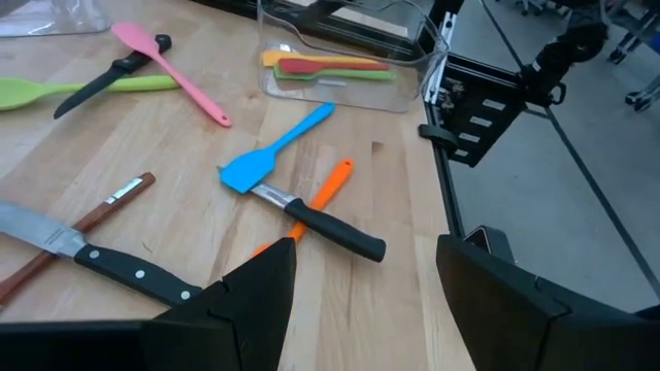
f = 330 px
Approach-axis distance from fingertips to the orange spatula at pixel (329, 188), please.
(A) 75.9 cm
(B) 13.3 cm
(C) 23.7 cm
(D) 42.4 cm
(C) 23.7 cm
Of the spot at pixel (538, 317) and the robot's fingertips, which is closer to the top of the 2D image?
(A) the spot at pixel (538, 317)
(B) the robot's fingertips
(B) the robot's fingertips
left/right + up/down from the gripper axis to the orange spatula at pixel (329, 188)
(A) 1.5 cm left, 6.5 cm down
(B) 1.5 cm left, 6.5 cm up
(A) 1.5 cm left, 6.5 cm down
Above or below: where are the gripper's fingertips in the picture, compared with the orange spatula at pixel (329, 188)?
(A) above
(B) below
(B) below
